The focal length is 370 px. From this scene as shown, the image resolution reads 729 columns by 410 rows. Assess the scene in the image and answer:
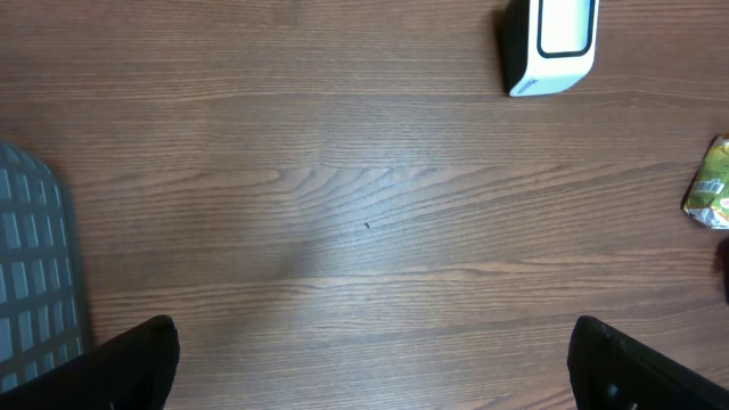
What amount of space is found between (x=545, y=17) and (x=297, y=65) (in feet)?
0.934

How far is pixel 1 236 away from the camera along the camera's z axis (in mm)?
248

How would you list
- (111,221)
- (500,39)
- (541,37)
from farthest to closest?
(500,39), (541,37), (111,221)

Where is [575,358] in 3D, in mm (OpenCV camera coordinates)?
(52, 37, 90)

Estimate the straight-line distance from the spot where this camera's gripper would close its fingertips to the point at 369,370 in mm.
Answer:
364

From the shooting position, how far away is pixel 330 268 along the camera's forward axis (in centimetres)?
42.4

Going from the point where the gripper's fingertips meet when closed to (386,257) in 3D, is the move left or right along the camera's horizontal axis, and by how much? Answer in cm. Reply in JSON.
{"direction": "right", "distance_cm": 2.5}

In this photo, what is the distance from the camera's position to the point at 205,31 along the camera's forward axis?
0.419m

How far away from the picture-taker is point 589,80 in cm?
50.5

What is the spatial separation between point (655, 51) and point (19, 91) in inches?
31.47

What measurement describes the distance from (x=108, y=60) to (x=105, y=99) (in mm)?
43

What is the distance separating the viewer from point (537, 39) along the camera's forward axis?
16.27 inches

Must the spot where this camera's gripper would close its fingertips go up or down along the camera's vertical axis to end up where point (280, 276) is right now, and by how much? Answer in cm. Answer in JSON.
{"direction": "down", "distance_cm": 4.5}

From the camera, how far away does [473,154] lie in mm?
466

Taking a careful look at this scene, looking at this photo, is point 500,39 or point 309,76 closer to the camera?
point 309,76

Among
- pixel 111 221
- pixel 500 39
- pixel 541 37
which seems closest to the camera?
pixel 111 221

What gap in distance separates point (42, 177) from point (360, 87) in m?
0.326

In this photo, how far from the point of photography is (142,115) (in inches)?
15.77

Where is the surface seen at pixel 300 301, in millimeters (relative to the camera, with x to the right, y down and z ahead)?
(-75, 107, 416)

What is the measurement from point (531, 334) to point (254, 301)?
0.340 metres

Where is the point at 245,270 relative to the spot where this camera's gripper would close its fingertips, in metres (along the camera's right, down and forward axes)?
(-0.133, 0.037, 0.313)

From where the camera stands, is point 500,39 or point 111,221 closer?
point 111,221

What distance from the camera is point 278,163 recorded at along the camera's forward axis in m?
0.423

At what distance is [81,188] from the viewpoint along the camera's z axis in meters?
0.385

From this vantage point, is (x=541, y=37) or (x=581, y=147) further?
(x=581, y=147)

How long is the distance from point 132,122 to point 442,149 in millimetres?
354

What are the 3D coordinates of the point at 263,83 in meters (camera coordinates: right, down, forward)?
(-0.119, -0.141, 0.426)
